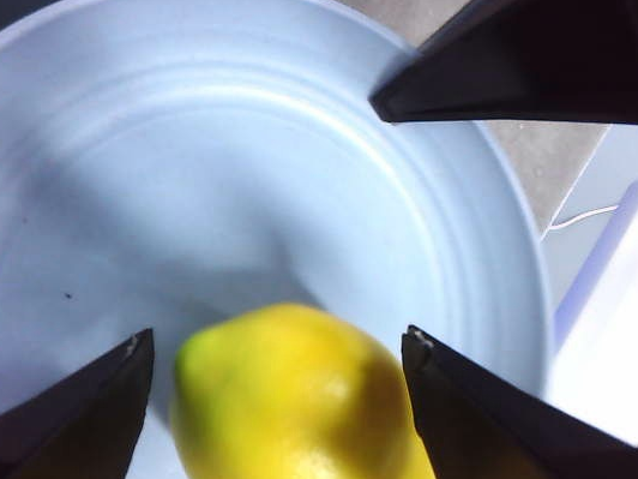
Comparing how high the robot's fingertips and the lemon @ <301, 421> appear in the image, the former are higher.
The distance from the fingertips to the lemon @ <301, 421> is 0.7 in.
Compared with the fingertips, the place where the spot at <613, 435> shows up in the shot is lower.
